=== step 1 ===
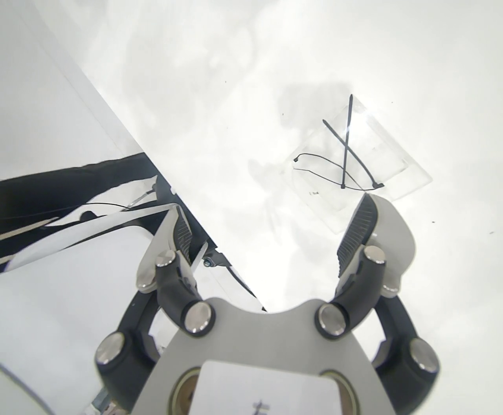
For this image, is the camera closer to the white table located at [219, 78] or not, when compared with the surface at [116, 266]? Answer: yes
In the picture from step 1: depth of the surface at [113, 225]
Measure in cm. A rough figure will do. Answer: 33 cm
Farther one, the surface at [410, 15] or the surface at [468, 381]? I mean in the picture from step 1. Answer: the surface at [468, 381]
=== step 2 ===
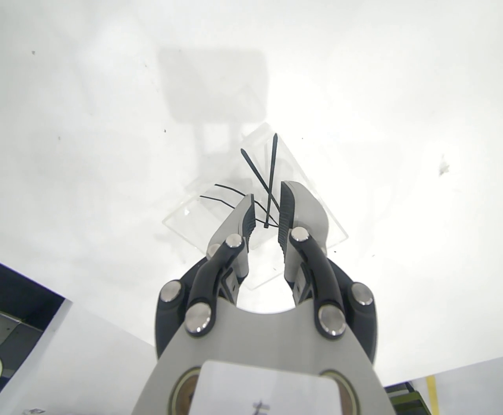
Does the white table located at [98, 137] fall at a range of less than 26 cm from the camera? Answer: yes
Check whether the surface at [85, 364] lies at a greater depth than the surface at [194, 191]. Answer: yes
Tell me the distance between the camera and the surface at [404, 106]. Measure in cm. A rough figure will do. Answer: 13 cm
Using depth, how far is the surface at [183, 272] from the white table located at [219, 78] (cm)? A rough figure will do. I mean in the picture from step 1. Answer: 21 cm
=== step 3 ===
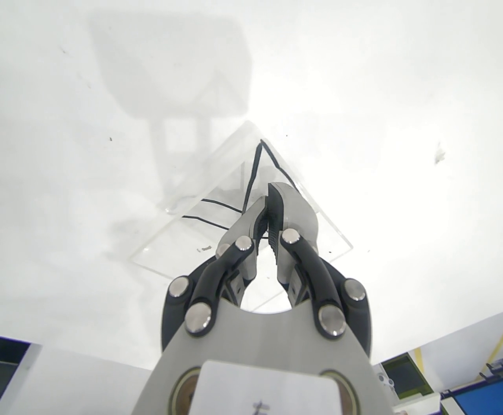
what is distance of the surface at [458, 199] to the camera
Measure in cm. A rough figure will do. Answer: 17 cm
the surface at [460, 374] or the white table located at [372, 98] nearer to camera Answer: the white table located at [372, 98]
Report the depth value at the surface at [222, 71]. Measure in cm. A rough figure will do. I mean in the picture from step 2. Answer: 11 cm
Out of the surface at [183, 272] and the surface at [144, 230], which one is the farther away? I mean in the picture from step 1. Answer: the surface at [144, 230]
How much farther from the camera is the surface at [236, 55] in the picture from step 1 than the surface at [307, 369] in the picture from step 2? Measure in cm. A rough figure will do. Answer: 14 cm
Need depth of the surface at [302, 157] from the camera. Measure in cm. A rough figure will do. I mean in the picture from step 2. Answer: 14 cm
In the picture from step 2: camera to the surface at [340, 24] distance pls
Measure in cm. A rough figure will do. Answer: 11 cm
